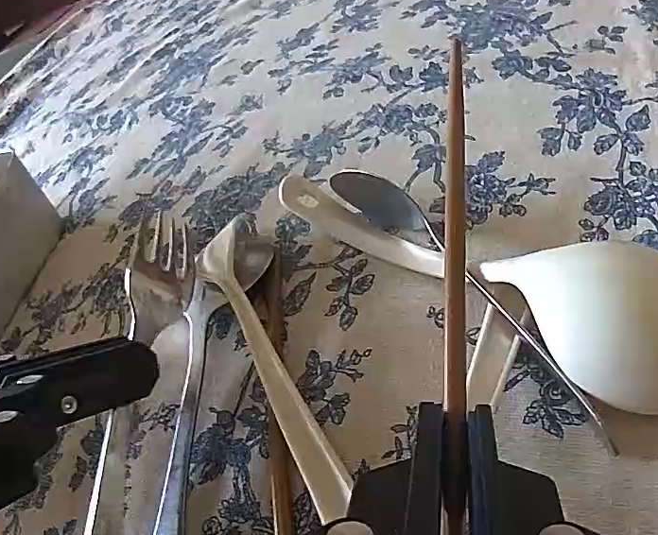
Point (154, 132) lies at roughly 35.8 centimetres from the camera.
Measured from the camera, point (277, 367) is 18.5 centimetres away.
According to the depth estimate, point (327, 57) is 34.5 centimetres from the camera.
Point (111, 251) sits 28.3 centimetres from the camera.
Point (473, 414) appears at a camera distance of 11.2 centimetres.
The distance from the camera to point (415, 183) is 23.5 centimetres.
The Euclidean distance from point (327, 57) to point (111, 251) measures 17.3 centimetres.
